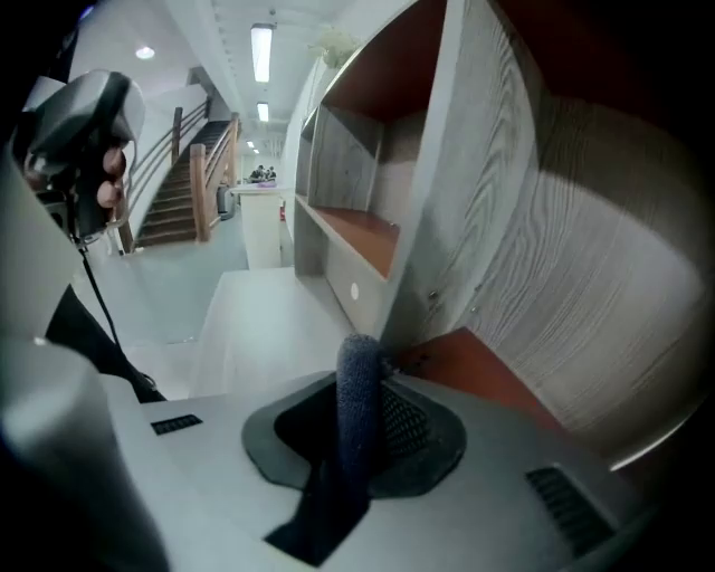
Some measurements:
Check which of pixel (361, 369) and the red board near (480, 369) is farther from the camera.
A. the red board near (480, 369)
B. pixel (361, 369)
A
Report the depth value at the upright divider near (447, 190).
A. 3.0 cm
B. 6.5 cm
B
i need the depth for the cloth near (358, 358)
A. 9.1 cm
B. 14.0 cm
A
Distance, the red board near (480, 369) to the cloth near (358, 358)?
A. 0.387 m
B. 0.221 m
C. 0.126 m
C
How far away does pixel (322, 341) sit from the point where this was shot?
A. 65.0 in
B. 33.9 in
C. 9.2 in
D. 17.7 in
D
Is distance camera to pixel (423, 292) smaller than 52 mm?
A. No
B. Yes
A
